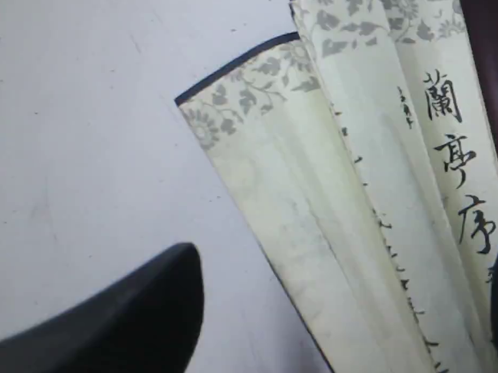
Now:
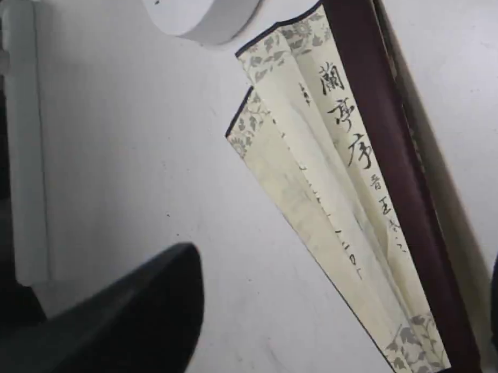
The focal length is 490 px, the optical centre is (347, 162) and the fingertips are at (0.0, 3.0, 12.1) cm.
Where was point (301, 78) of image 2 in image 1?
[402, 81]
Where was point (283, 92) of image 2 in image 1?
[371, 92]
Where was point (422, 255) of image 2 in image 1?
out of view
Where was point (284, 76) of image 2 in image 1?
[376, 67]
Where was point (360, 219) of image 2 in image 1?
[476, 336]
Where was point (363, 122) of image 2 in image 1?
out of view
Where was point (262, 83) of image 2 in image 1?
[334, 63]
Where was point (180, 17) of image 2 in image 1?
out of view
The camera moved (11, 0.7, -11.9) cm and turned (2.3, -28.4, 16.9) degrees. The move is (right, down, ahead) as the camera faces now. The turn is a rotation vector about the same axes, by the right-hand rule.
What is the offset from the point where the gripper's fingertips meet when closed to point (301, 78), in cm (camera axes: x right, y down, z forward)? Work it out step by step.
Same point in image 1: (402, 81)
Lens distortion: small
Without the rotation = (402, 81) rotated by (-2.3, 28.4, -16.9) degrees = (650, 32)
Disparity in x = 650 - 301 = 349 px
Pixels from centre = 650 - 347 = 303 px
Depth = (focal length × move right - pixels from centre × move ahead) / disparity = (490 × 11 - 303 × (-11.9)) / 349 = (5390 - (-3605.7)) / 349 = 8995.7 / 349 = 25.8 cm
Right of the camera = (x - centre x) × depth / focal length = (301 - 347) × 25.8 / 490 = -2.4 cm
Down from the camera = (y - centre y) × depth / focal length = (78 - 162) × 25.8 / 490 = -4.4 cm
Offset = (right, down, depth) - fingertips = (-2.4, -4.4, 25.8) - (0.0, 3.0, 12.1) = (-2.4, -7.4, 13.7) cm
Would closing now pinch that exact spot? no
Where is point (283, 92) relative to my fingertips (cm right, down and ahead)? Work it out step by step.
Same point in image 1: (371, 92)
Lens distortion: small
Without the rotation = (371, 92) rotated by (-2.3, 28.4, -16.9) degrees = (615, 59)
Disparity in x = 615 - 283 = 332 px
Pixels from centre = 615 - 347 = 268 px
Depth = (focal length × move right - pixels from centre × move ahead) / disparity = (490 × 11 - 268 × (-11.9)) / 332 = (5390 - (-3189.2)) / 332 = 8579.2 / 332 = 25.8 cm
Right of the camera = (x - centre x) × depth / focal length = (283 - 347) × 25.8 / 490 = -3.4 cm
Down from the camera = (y - centre y) × depth / focal length = (92 - 162) × 25.8 / 490 = -3.7 cm
Offset = (right, down, depth) - fingertips = (-3.4, -3.7, 25.8) - (0.0, 3.0, 12.1) = (-3.4, -6.7, 13.7) cm
Would closing now pinch that exact spot? no
